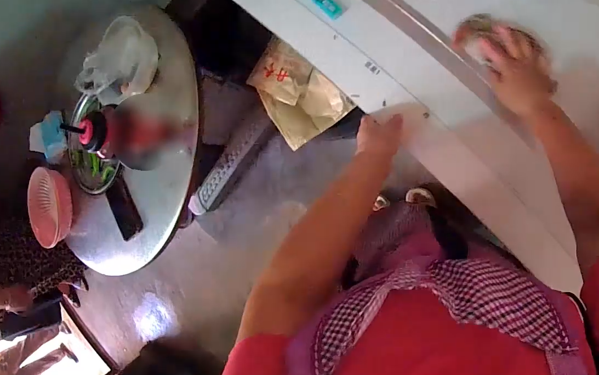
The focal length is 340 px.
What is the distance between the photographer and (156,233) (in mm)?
786

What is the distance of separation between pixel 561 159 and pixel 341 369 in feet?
1.151

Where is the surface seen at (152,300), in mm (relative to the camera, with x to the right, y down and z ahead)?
(-753, 523, 1486)

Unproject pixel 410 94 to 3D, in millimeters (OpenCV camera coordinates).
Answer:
(164, -144, 484)

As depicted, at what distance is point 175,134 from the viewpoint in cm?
73.5

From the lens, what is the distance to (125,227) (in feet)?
2.603

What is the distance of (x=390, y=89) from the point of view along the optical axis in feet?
1.618

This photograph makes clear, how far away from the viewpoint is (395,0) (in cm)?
47.4

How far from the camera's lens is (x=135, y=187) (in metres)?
0.773

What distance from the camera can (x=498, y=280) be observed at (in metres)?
0.205

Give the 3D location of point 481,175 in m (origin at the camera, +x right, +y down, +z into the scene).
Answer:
(0.271, -0.020, 0.453)

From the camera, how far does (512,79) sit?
392 mm

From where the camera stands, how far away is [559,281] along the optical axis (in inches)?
15.50

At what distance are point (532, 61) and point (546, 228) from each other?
259 mm
